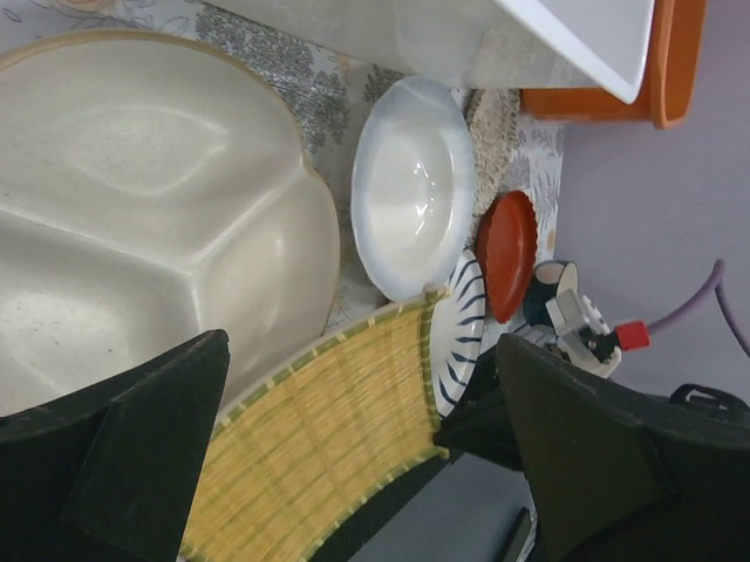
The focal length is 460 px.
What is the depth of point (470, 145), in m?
0.424
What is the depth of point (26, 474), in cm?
6.1
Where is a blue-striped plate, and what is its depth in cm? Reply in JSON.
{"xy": [459, 313], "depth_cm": 53.1}
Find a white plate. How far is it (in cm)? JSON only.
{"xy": [413, 180], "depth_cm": 41.0}
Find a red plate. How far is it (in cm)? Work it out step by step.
Pixel: (506, 239)
Opposite edges: (506, 193), (506, 321)
Size in the image = 321 - 193 = 128 px
Physical size ≈ 17.1 cm
Distance = focal length · physical size / size in the image = 460 · 17.1 / 128 = 61.5 cm
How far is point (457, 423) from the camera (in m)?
0.405
